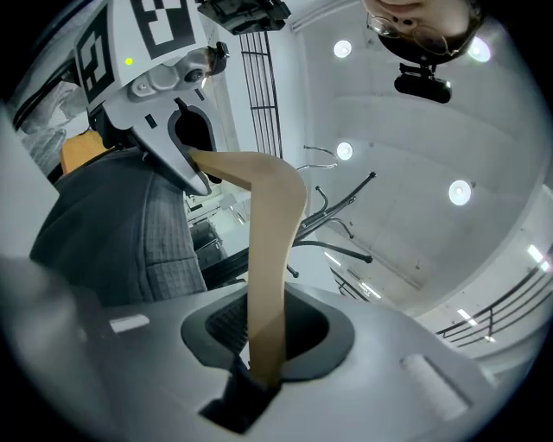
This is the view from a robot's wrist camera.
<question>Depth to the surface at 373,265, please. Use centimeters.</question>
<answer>482 cm</answer>
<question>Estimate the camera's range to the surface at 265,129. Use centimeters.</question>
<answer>311 cm</answer>
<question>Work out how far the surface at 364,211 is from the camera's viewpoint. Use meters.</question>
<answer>4.54 m</answer>
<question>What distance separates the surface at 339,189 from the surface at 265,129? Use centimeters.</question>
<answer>372 cm</answer>
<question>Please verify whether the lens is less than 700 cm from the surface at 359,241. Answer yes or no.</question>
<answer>yes</answer>
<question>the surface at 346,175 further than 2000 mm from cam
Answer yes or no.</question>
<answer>yes</answer>
